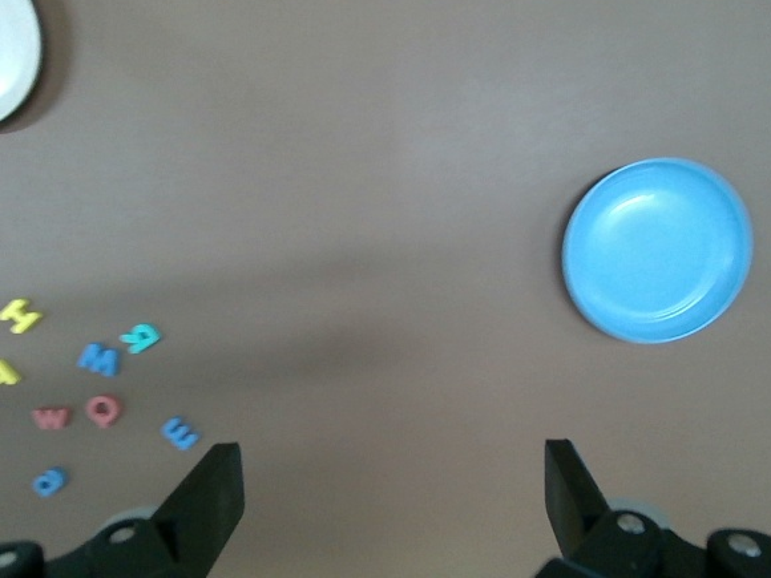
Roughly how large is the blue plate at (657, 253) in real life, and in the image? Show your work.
Real size ≈ 19.8 cm
Edge pixels: (562, 250), (751, 250)
Size in the image = 751 − 562 = 189 px
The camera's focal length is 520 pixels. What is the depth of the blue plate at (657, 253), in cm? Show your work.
Distance = focal length × real size / size in the image = 520 × 19.8 / 189 = 54.5 cm
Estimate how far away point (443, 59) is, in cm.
53.7
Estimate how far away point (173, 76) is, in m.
0.541
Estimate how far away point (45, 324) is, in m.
0.578
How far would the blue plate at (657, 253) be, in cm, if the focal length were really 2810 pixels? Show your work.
Distance = focal length × real size / size in the image = 2810 × 19.8 / 189 = 294.4 cm
